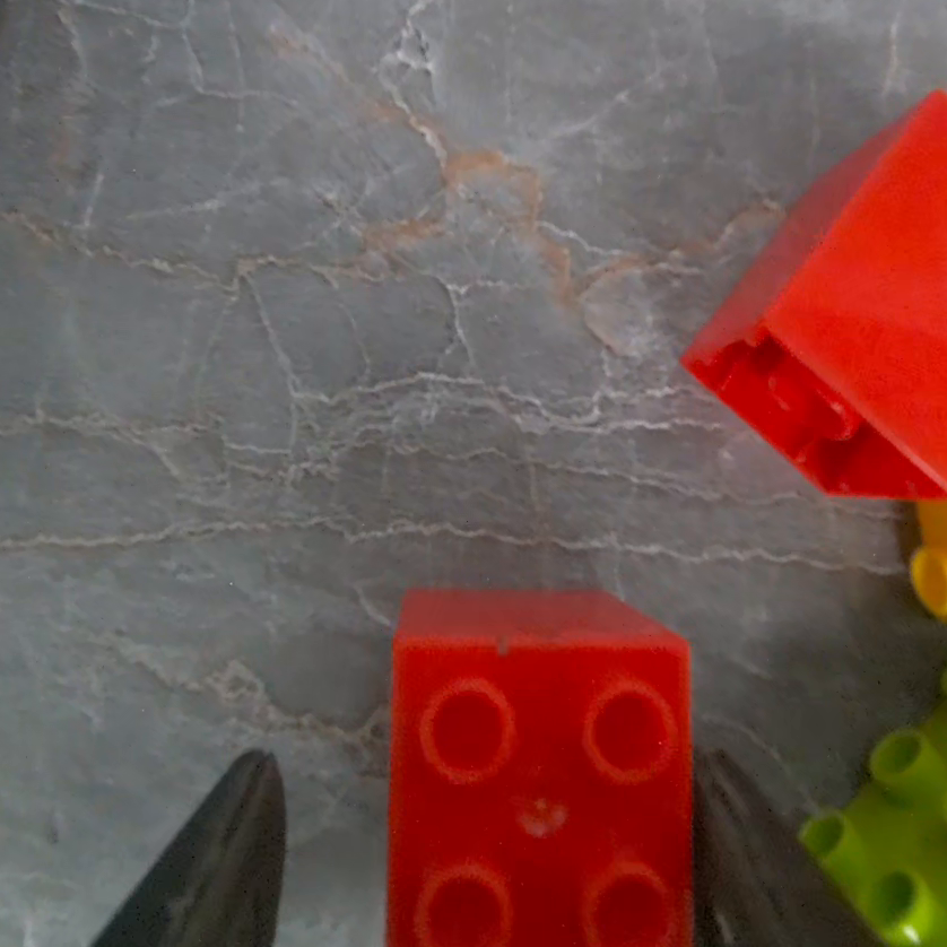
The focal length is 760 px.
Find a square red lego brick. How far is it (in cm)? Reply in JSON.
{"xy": [539, 787], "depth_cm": 7.6}
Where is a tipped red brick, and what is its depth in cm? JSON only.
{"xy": [921, 295], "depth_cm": 9.4}
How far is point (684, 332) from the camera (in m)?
0.123
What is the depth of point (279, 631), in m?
0.115
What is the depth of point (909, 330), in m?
0.093
